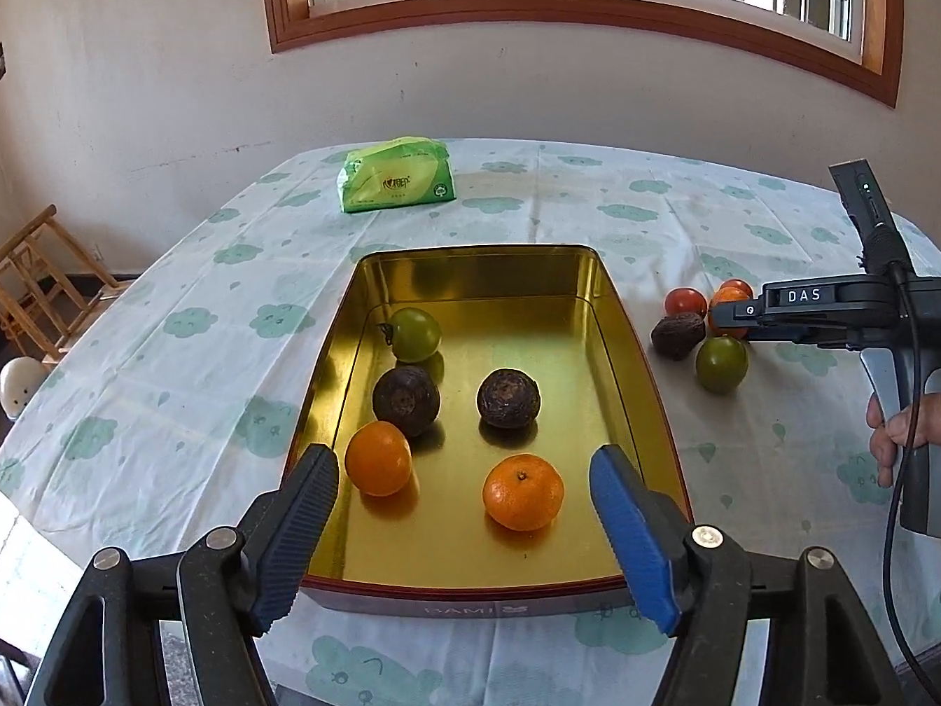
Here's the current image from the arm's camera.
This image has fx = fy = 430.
Query: gripper aperture needed for the dark fruit at (507, 400) (mm)?
Result: approximately 36 millimeters
Query: How far back from the lens is the green fruit at (721, 359) (mm)?
Result: approximately 245 millimeters
Query: Find the distance between the green tomato at (414, 328) and the green tissue pack at (406, 170). [mm]
Result: approximately 270 millimeters
Query: Find the real distance, not the image one, between the dark fruit at (507, 400) and the green fruit at (721, 359). [mm]
Result: approximately 145 millimeters
